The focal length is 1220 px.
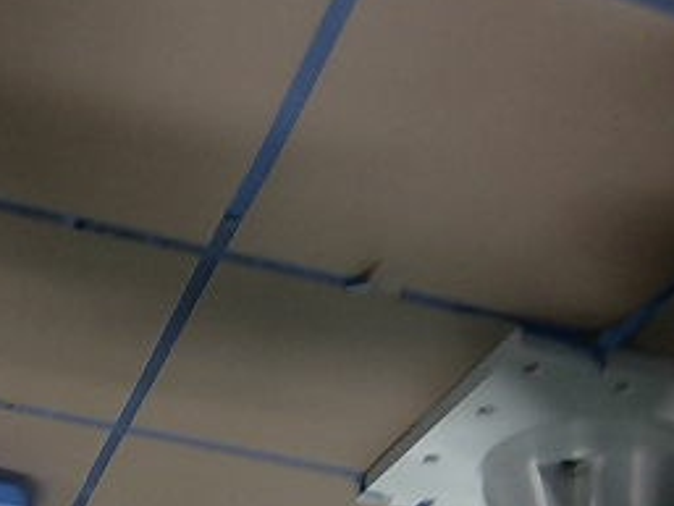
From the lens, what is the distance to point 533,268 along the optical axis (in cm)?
70.2

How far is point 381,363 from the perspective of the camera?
78.9 cm

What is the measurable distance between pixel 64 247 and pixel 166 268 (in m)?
0.060

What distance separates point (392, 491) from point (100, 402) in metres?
0.234

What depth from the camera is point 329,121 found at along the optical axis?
0.598m

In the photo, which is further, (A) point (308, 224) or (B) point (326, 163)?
(A) point (308, 224)

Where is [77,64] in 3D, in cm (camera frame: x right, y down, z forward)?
(-11.9, -8.7, 56.2)

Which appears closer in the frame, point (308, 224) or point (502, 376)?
point (308, 224)

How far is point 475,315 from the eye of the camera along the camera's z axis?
74.0 centimetres

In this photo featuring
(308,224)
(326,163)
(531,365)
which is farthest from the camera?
(531,365)

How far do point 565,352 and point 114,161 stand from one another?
0.997 ft

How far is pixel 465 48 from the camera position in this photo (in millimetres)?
561

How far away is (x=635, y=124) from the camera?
0.603 metres

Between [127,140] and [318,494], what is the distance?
444 millimetres

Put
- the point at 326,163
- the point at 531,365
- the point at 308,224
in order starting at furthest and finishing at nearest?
the point at 531,365
the point at 308,224
the point at 326,163

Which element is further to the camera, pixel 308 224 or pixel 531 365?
pixel 531 365

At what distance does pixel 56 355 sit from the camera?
2.572 feet

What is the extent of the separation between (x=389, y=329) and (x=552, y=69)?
0.756 feet

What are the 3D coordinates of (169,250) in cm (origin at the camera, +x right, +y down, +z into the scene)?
(-9.4, -0.2, 68.7)

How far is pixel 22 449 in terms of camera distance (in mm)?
912

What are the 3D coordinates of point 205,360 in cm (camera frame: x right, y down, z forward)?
(-8.4, 6.9, 78.8)

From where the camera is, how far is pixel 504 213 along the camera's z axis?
66.0 centimetres

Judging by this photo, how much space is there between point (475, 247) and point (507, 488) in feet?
0.738
